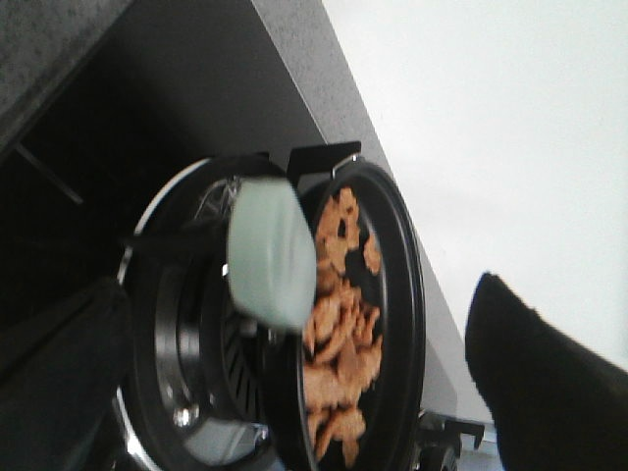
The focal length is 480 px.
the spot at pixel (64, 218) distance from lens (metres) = 0.19
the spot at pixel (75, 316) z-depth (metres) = 0.08
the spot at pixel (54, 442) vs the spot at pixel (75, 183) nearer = spot at pixel (54, 442)
